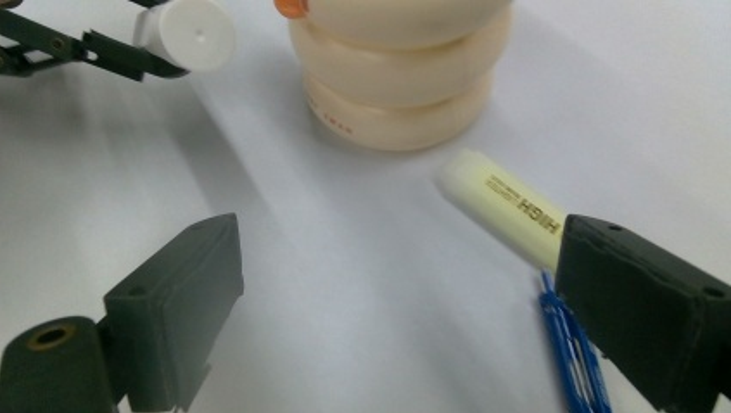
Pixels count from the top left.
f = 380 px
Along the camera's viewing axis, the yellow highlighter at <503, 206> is 6.7 inches out.
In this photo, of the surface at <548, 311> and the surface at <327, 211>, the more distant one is the surface at <327, 211>.
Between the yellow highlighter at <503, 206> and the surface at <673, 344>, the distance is 4.2 inches.
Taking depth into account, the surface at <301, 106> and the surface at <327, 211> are 2.8 inches apart.
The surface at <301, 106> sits 8.6 inches from the camera.
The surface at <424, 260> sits 6.8 inches from the camera.
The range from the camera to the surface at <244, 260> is 7.0 inches.
